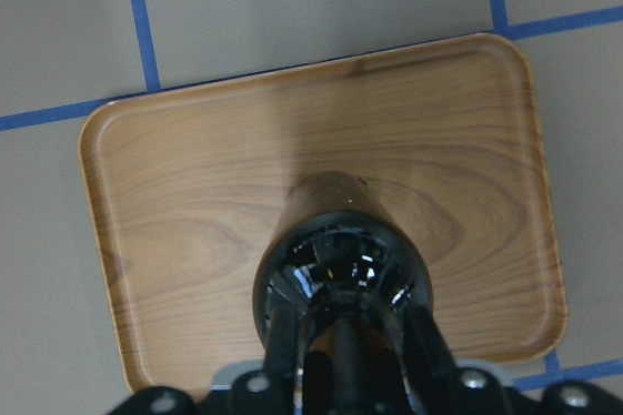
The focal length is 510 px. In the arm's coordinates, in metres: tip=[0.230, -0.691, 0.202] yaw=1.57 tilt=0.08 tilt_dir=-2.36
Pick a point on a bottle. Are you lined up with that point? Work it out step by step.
Bottle: at (341, 273)
Where the gripper would land: (345, 220)
Offset right in the image ≈ -0.003 m
Offset up in the image ≈ 0.017 m (measured in the arm's xy plane; from this camera angle, the point appears below the landing spot)
Image right, in the arm's axes = (cos(yaw), sin(yaw)) = (cos(1.57), sin(1.57)) = (0.001, 1.000)
Image up, in the arm's axes = (-sin(yaw), cos(yaw)) = (-1.000, 0.001)
Move = offset right * image right + offset up * image up = -0.003 * (0.001, 1.000) + 0.017 * (-1.000, 0.001) = (-0.017, -0.003) m
New position = tip + move = (0.230, -0.691) + (-0.017, -0.003) = (0.213, -0.694) m
Distance to move = sqrt((-0.017)^2 + (-0.003)^2) = 0.017 m
Lined up (within 0.02 m)? 0.017 < 0.02, so yes
